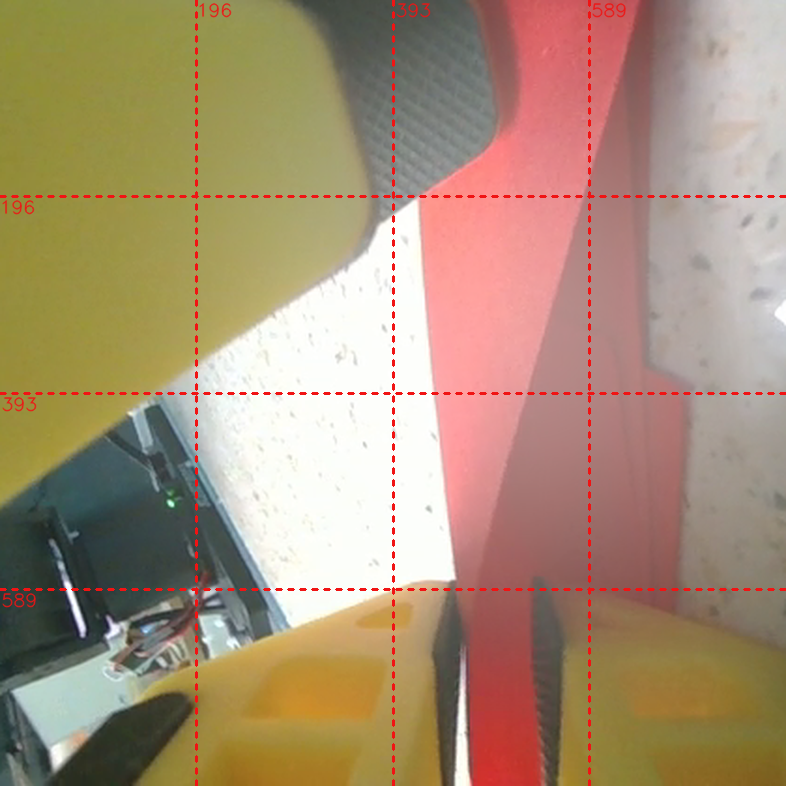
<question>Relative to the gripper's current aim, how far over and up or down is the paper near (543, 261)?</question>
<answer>right 0.004 metres, up 0.047 metres</answer>
